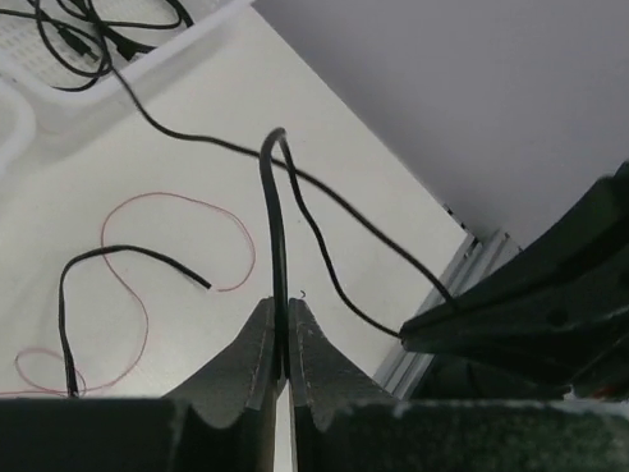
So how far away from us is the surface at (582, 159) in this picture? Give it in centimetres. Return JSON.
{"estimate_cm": 67.4}
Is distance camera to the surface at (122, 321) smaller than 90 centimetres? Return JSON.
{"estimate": true}
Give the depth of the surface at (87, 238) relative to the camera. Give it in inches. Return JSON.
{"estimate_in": 18.4}
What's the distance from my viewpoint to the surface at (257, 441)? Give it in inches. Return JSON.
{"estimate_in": 2.8}
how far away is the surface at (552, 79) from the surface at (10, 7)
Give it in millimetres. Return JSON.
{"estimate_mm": 638}
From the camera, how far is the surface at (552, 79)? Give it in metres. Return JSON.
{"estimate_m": 0.646}
